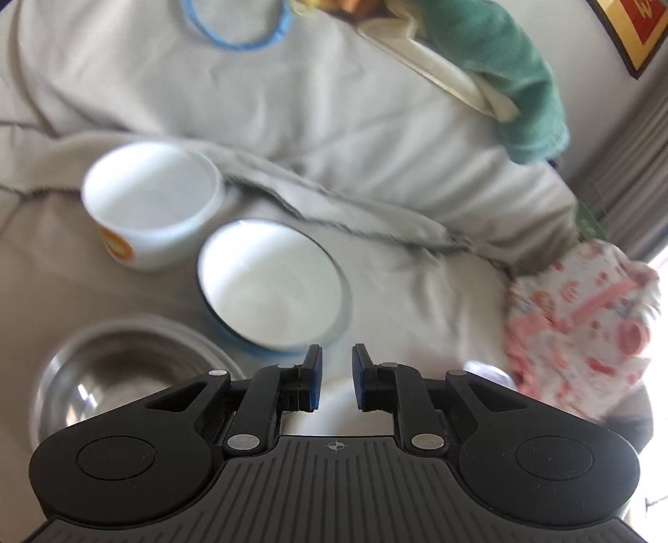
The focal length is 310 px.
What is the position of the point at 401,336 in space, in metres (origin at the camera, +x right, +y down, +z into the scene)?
(0.086, 0.077, 0.391)

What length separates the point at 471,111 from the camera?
43.6cm

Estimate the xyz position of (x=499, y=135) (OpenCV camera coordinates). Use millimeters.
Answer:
(295, -250, 461)

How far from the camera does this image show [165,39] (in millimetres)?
279

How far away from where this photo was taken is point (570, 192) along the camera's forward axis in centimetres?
62.5

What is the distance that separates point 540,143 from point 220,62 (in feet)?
1.685

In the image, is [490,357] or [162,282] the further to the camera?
[490,357]

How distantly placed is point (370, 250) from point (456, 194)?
0.233 m

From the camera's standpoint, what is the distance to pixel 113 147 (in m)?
0.319

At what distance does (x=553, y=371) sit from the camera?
18.16 inches

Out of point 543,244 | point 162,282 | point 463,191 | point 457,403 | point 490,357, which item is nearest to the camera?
point 457,403

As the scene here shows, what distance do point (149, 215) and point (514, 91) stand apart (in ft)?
1.788

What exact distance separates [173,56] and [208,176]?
0.210m

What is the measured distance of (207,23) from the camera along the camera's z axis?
0.280 metres

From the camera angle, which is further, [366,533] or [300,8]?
[300,8]

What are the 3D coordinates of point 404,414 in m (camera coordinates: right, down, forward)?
(0.017, 0.035, 0.072)

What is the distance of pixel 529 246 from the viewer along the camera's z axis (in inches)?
25.87

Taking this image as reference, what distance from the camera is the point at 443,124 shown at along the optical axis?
17.75 inches

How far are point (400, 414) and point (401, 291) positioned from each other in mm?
379

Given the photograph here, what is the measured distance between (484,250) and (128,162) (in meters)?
0.697

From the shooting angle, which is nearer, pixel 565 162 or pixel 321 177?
pixel 321 177

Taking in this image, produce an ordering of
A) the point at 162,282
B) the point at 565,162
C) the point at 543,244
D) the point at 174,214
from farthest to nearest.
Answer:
1. the point at 565,162
2. the point at 543,244
3. the point at 174,214
4. the point at 162,282

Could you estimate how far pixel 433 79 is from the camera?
0.386m
